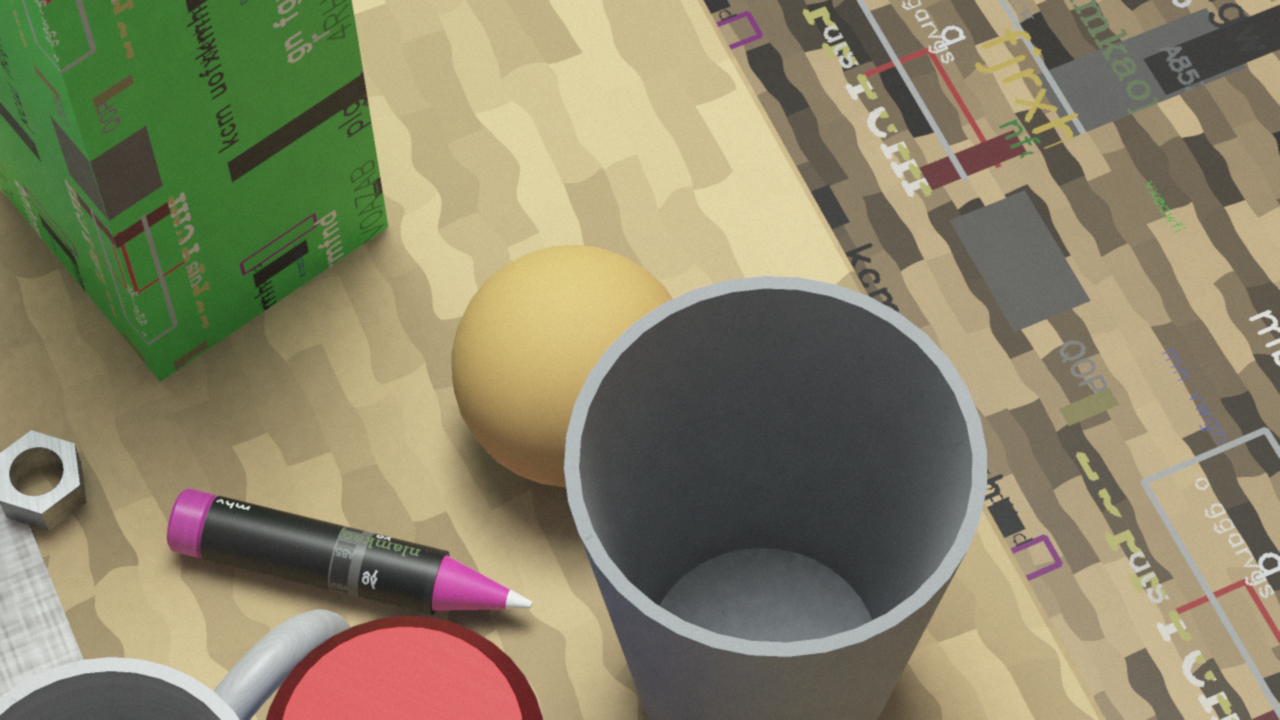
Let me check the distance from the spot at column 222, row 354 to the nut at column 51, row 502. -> ~5.9 cm
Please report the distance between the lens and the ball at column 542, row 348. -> Its depth is about 69.9 cm.
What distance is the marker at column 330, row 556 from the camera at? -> 71.9 cm from the camera.
